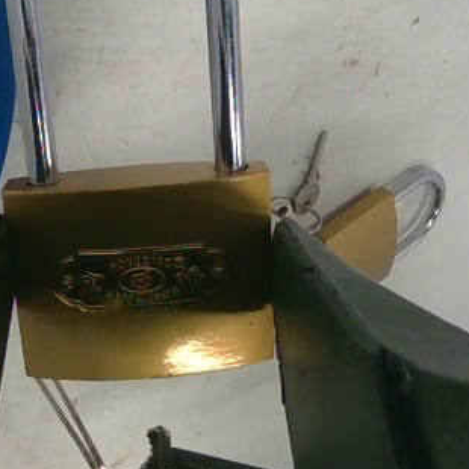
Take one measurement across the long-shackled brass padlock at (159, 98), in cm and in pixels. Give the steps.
Actual size ≈ 4.7 cm
Endpoints: (19, 101), (242, 97)
Apparent size = sqrt((242 - 19)^2 + (101 - 97)^2) = 223 px
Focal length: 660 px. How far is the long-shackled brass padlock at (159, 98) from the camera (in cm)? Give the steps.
Depth = focal length * actual size / apparent size = 660 * 4.7 / 223 = 13.9 cm
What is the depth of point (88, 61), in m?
0.216
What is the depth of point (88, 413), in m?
0.306
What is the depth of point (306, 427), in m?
0.102
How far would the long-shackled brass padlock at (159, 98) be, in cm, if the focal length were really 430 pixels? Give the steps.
Depth = focal length * actual size / apparent size = 430 * 4.7 / 223 = 9.1 cm
